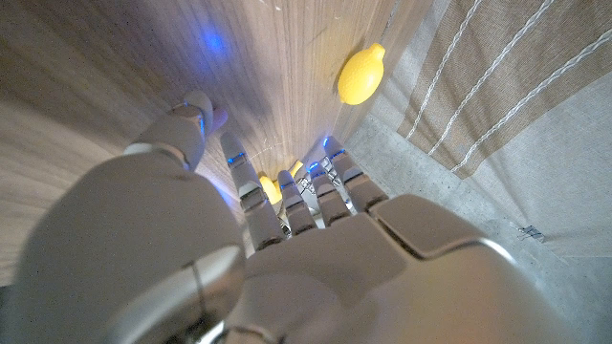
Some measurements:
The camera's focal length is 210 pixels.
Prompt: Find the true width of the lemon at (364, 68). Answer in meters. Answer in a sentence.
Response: The lemon at (364, 68) is approximately 0.051 m in width.

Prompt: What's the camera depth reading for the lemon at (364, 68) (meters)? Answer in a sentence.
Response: In camera coordinates, the lemon at (364, 68) has a depth of 0.282 m.

